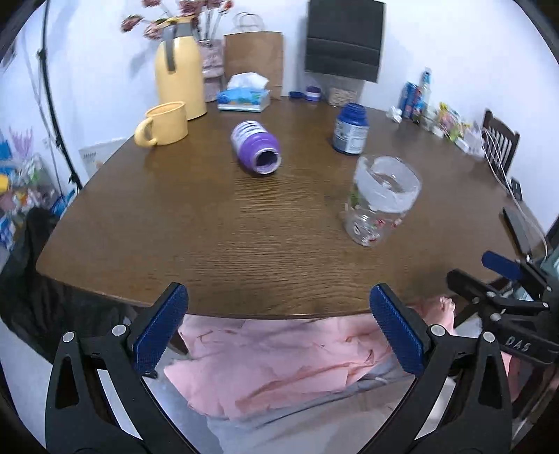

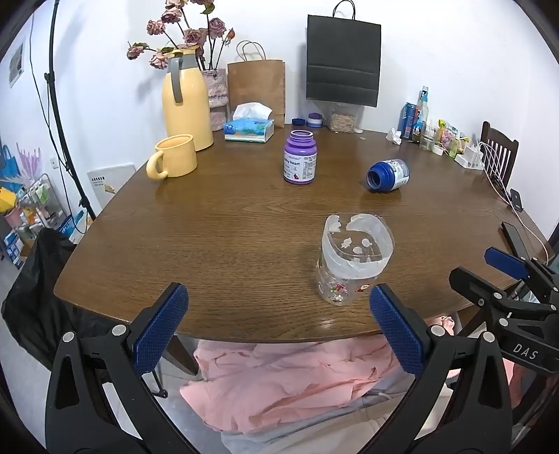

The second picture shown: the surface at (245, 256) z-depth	28.4 cm
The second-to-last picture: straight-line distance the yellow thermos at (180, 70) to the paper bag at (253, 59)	30.7 cm
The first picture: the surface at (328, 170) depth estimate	35.0 cm
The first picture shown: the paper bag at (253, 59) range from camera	58.6 cm
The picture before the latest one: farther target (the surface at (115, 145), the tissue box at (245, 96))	the surface at (115, 145)
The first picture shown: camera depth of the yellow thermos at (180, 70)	39.9 cm
